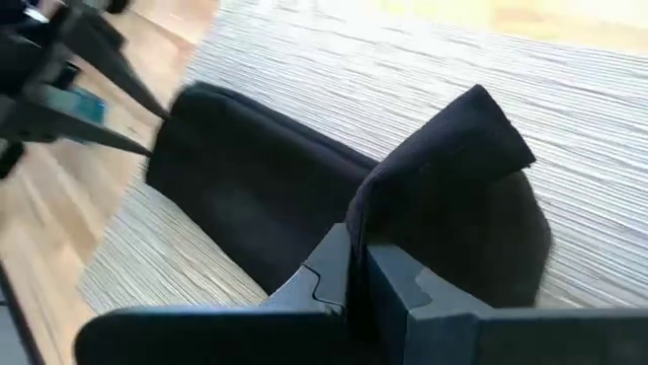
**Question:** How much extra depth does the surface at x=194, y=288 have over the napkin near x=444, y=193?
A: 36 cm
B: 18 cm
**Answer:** B: 18 cm

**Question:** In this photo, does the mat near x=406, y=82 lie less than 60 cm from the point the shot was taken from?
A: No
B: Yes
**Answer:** B: Yes

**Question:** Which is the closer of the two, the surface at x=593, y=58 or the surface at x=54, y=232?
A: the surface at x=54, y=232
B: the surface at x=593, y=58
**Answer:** B: the surface at x=593, y=58

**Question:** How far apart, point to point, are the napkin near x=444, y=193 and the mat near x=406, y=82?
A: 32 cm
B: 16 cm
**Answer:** B: 16 cm

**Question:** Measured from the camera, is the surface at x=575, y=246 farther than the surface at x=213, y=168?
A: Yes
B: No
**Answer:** B: No

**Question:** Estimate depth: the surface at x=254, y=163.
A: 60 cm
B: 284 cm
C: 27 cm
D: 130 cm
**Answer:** C: 27 cm

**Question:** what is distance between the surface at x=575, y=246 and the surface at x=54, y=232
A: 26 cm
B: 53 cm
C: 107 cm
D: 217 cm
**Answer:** B: 53 cm

